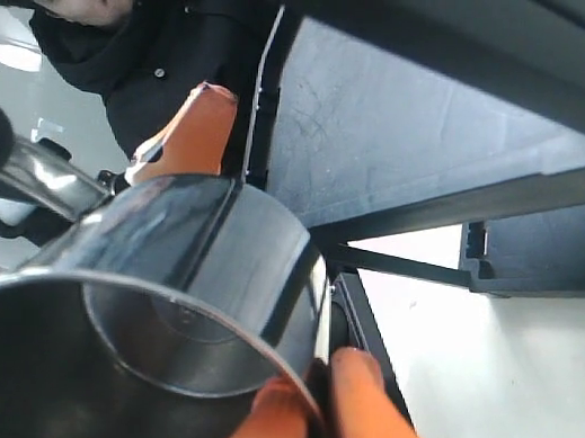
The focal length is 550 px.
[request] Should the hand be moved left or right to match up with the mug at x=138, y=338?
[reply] left
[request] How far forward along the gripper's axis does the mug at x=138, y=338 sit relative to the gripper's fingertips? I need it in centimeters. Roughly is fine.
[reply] 4
